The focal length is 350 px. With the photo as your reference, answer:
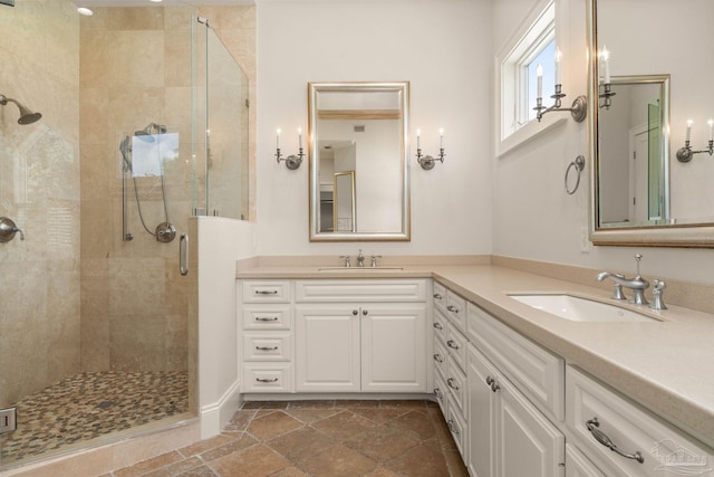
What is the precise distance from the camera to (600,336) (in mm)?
780

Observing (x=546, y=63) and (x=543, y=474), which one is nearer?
(x=543, y=474)

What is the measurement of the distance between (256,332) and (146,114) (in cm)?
185

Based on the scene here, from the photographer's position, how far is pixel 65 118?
2512 millimetres

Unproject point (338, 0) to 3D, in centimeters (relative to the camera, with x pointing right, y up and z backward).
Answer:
(-15, 190, -278)

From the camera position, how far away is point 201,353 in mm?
1954

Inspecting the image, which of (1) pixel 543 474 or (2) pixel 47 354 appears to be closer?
(1) pixel 543 474

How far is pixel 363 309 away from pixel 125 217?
1938 millimetres

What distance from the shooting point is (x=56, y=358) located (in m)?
2.45

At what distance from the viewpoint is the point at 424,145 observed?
2.80 metres

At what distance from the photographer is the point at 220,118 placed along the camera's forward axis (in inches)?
91.7

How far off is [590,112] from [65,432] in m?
2.94

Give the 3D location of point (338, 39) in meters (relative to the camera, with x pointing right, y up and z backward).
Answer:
(-0.15, 1.59, -2.80)

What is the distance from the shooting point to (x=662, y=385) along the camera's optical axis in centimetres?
53

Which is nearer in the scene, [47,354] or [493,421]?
[493,421]

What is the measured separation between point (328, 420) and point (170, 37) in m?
2.98

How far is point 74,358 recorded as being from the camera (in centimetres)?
259

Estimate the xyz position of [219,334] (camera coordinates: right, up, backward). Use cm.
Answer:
(-81, -57, -206)

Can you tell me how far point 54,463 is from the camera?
1569 mm

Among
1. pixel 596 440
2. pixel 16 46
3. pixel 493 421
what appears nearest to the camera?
pixel 596 440

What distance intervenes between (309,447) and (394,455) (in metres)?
0.45

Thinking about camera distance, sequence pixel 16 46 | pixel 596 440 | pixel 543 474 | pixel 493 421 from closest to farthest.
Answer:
pixel 596 440
pixel 543 474
pixel 493 421
pixel 16 46

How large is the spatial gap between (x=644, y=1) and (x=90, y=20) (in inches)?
134
